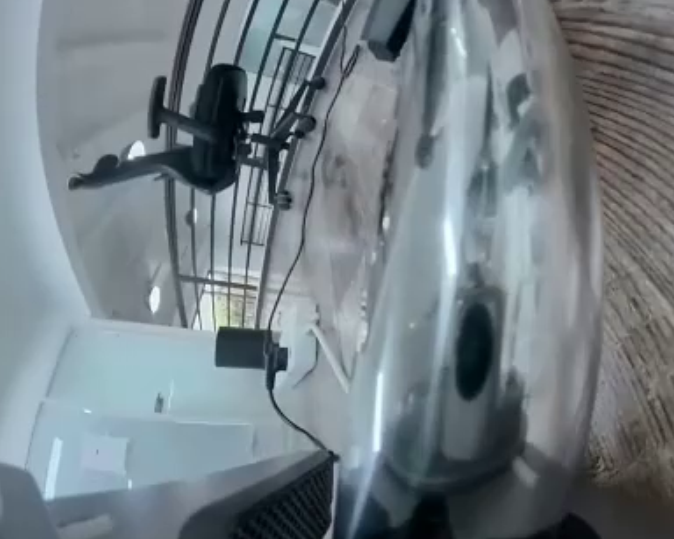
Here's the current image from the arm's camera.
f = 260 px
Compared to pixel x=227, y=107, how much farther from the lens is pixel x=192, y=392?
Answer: Around 4.7 feet, I think.
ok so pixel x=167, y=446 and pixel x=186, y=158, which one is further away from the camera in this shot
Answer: Pixel x=167, y=446 is the more distant one.
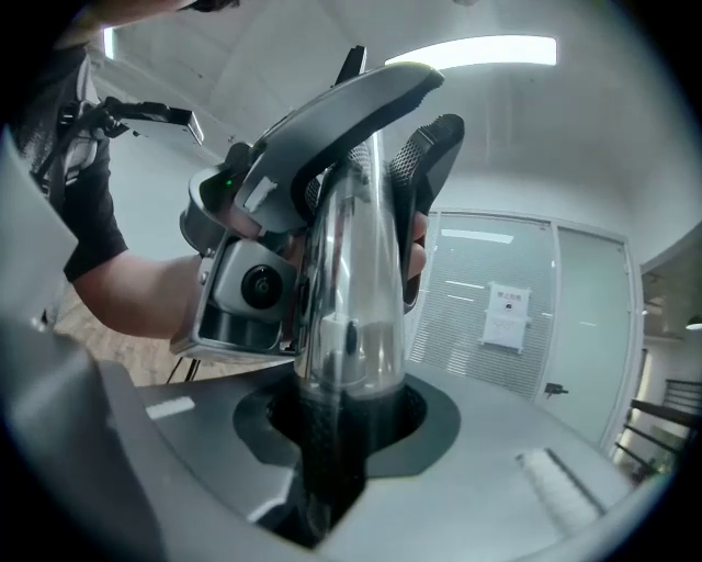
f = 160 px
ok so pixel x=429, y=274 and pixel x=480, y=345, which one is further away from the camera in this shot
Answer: Pixel x=429, y=274 is the more distant one.
